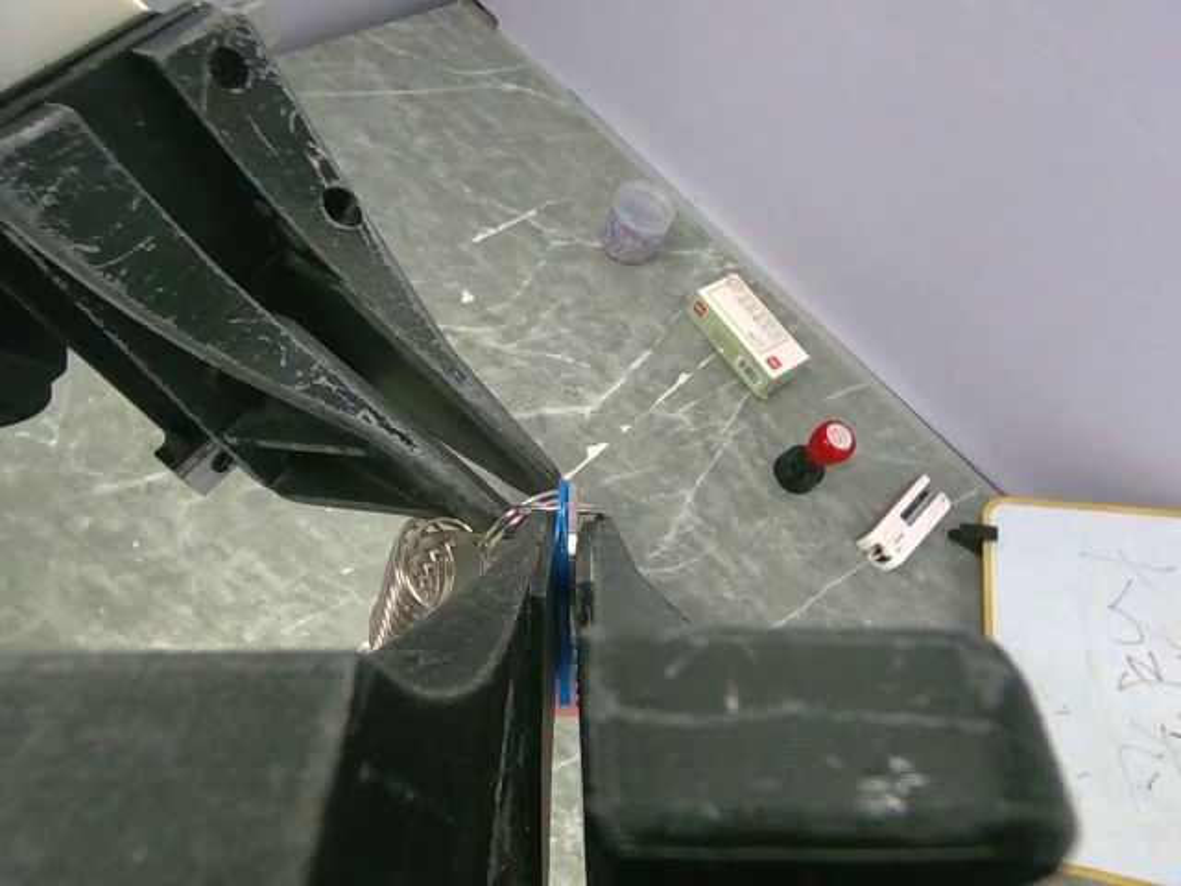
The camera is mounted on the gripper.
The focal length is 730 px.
<question>Is the small box near (727, 312) narrow enough for gripper fingers that max out at 1 inch? Return JSON.</question>
<answer>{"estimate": false}</answer>
<question>Imagine someone sliding the whiteboard near (1080, 576) over to the small cup. Right or left, in the image? Return JSON.</question>
<answer>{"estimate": "left"}</answer>
<question>Which side is the small box near (727, 312) on compared to the white clip in the image, right or left? Return JSON.</question>
<answer>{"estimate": "left"}</answer>
<question>Does the small cup come in wider than 3 inches? Return JSON.</question>
<answer>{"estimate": false}</answer>
<question>Up or down in the image: which way must the whiteboard near (1080, 576) move to reach the small cup? Return JSON.</question>
<answer>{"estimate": "up"}</answer>
